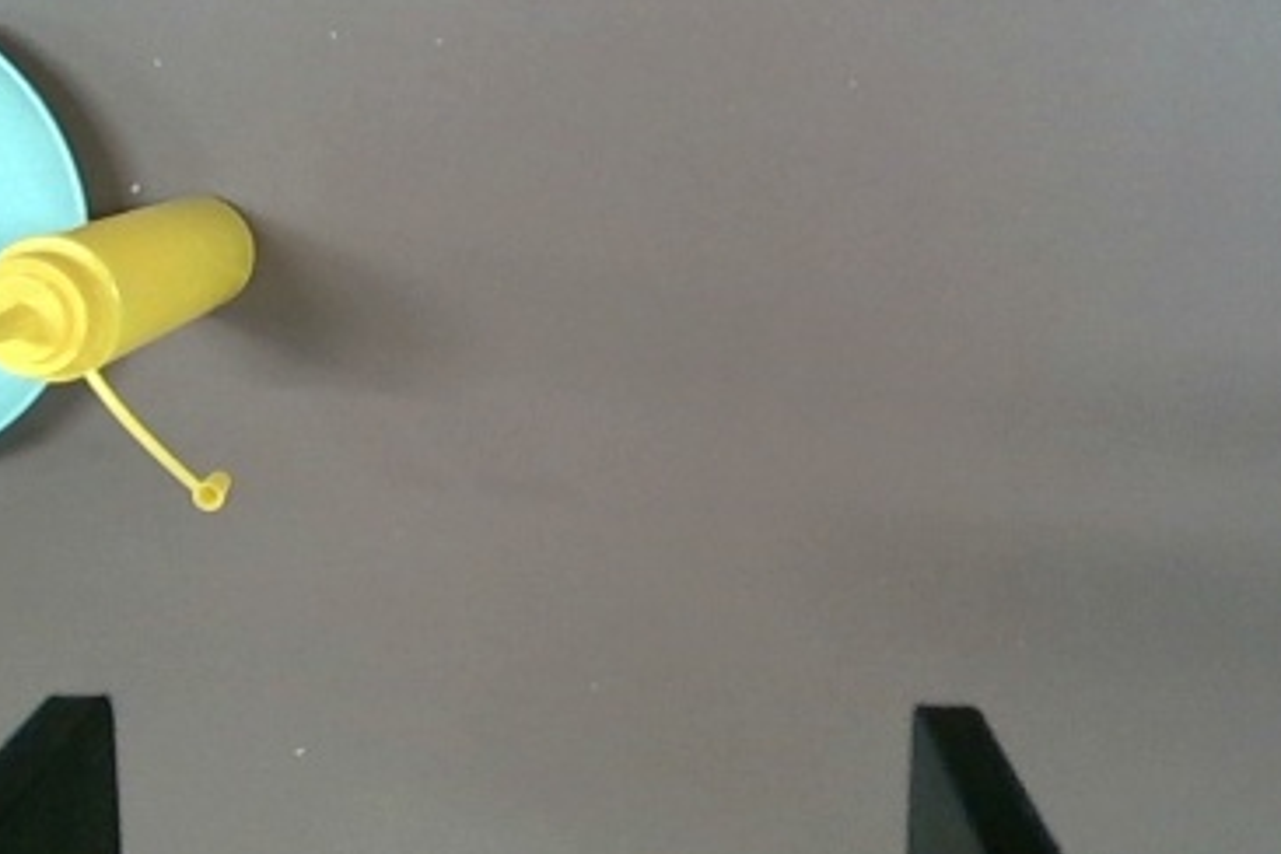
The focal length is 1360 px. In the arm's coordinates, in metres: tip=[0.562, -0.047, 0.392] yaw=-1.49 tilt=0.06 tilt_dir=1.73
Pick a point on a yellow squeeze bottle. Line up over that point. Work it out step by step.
Yellow squeeze bottle: pixel (117, 288)
Where the gripper would land: (639, 271)
Offset right in the image ≈ -0.154 m
Offset up in the image ≈ 0.016 m
Image right, in the arm's axes = (cos(yaw), sin(yaw)) = (cos(-1.49), sin(-1.49)) = (0.081, -0.997)
Image up, in the arm's axes = (-sin(yaw), cos(yaw)) = (0.997, 0.081)
Move = offset right × image right + offset up × image up = -0.154 × (0.081, -0.997) + 0.016 × (0.997, 0.081) = (0.003, 0.155) m
New position = tip + move = (0.562, -0.047) + (0.003, 0.155) = (0.565, 0.108) m
Distance to move = √(0.003² + 0.155²) = 0.155 m
Lined up before the move (within 0.02 m)? 0.155 ≥ 0.02, so no
